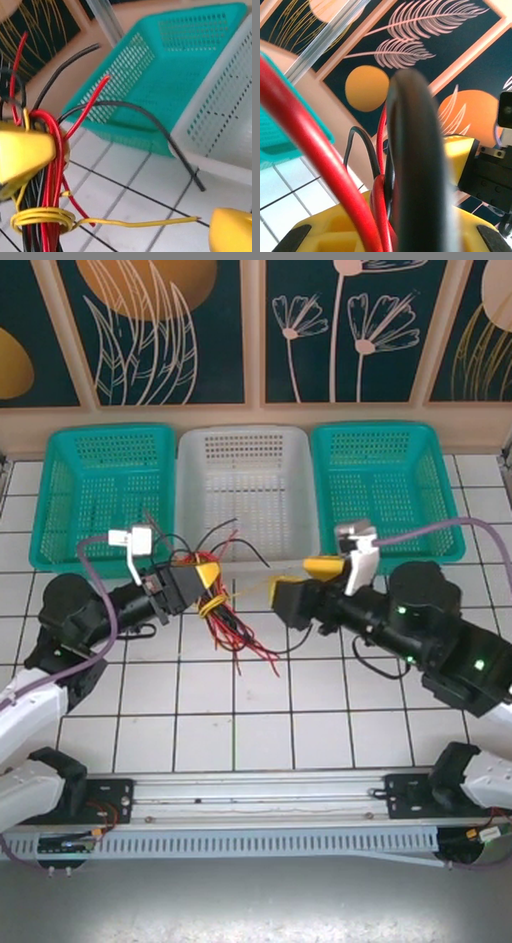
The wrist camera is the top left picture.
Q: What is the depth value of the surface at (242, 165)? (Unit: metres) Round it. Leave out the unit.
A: 0.48
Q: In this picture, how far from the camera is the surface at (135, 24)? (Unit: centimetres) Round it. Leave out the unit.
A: 74
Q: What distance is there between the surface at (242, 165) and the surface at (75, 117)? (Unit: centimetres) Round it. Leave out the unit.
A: 30
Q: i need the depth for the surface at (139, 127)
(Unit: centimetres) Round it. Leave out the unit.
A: 63
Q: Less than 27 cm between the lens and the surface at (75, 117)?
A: No.
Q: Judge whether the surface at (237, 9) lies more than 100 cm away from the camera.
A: No.
